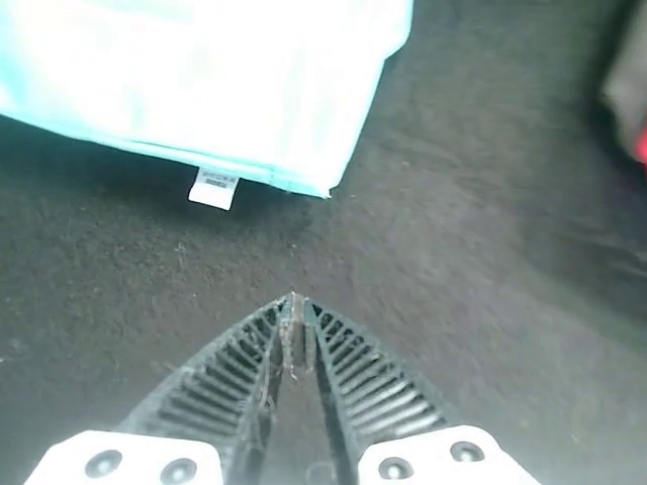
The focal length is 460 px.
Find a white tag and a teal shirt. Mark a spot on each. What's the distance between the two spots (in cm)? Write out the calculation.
White tag: at (216, 189), depth ≈ 17.5 cm
Teal shirt: at (202, 72), depth ≈ 16.6 cm
Offset across the image ≈ 4.1 cm
Depth offset = 17.5 − 16.6 = 0.9 cm
Total distance = √(offset across the image² + depth offset²) = √(4.1² + 0.9²) = 4.2 cm
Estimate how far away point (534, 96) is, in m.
0.19
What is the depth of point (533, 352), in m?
0.19
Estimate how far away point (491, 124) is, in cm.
18.4
